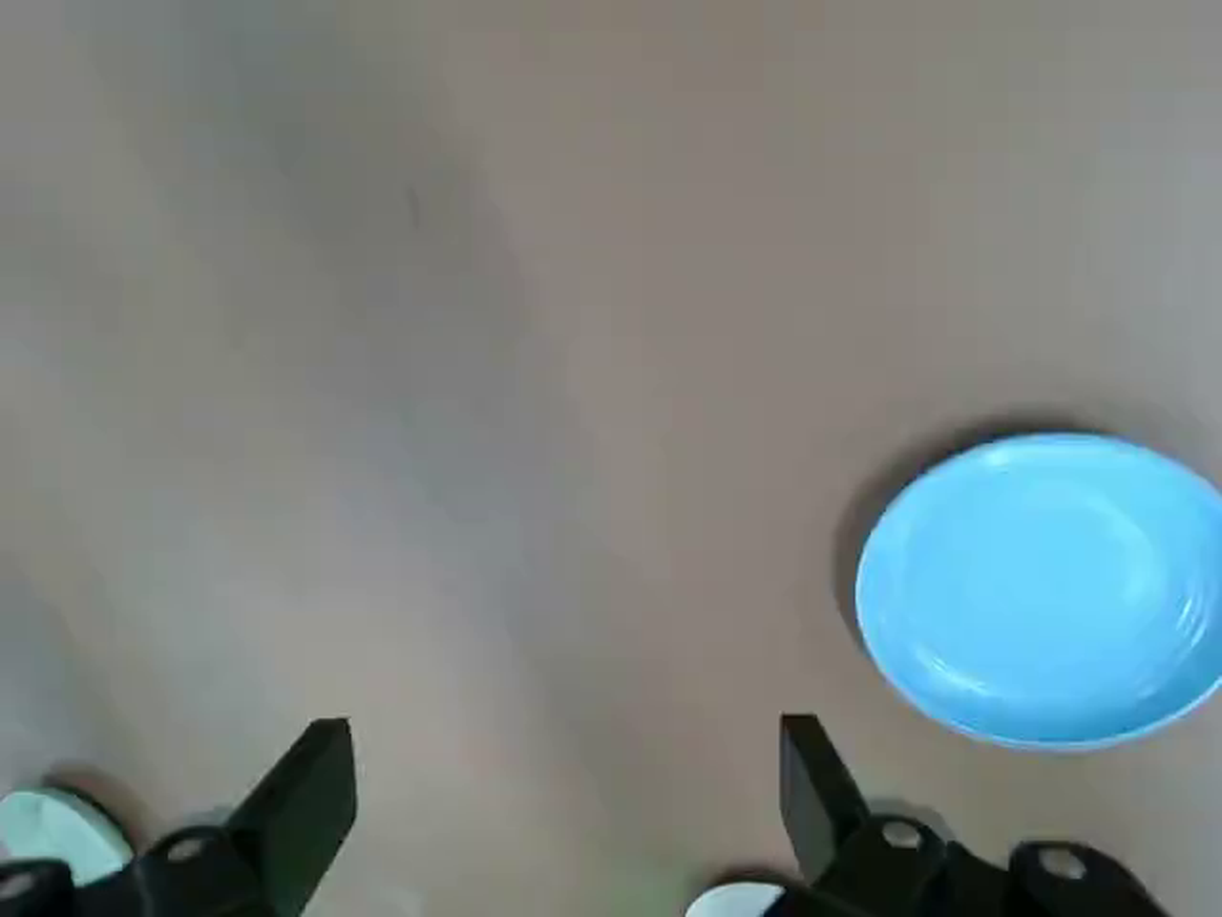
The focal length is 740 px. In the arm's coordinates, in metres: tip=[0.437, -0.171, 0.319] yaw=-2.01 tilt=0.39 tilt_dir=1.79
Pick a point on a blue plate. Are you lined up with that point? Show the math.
Blue plate: at (1041, 574)
Going straight down, the gripper lands at: (765, 378)
Gap right in the image ≈ 0.163 m
Gap up in the image ≈ -0.103 m
Image right, in the arm's axes = (cos(yaw), sin(yaw)) = (cos(-2.01), sin(-2.01)) = (-0.425, -0.905)
Image up, in the arm's axes = (-sin(yaw), cos(yaw)) = (0.905, -0.425)
Move = gap right × image right + gap up × image up = 0.163 × (-0.425, -0.905) + (-0.103) × (0.905, -0.425) = (-0.162, -0.104) m
Goal = tip + move = (0.437, -0.171) + (-0.162, -0.104) = (0.275, -0.275) m
Distance to move = √((-0.162)² + (-0.104)²) = 0.193 m
Lined up (within 0.02 m)? 0.193 ≥ 0.02, so no
